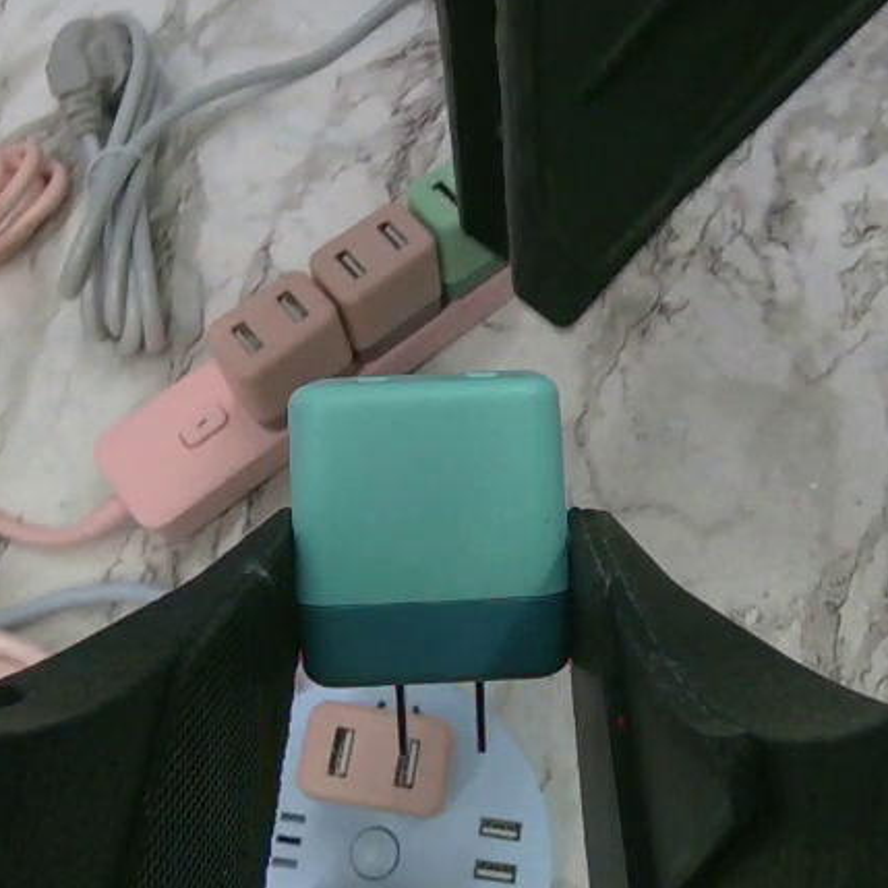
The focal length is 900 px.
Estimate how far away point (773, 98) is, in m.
0.133
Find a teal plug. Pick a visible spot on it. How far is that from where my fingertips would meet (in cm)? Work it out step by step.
Where the fingertips would meet: pixel (438, 530), depth ≈ 14.9 cm
Teal plug: pixel (427, 468), depth ≈ 12.9 cm
Ahead = object depth - fingertip depth = 12.9 - 14.9 = -2.0 cm
Right of the fingertips ≈ -0.1 cm
Down from the fingertips ≈ -1.1 cm
Distance = √(ahead² + right² + down²) = √((-2.0)² + (-0.1)² + (-1.1)²) = 2.3 cm
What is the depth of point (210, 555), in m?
0.336
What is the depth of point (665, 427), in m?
0.357
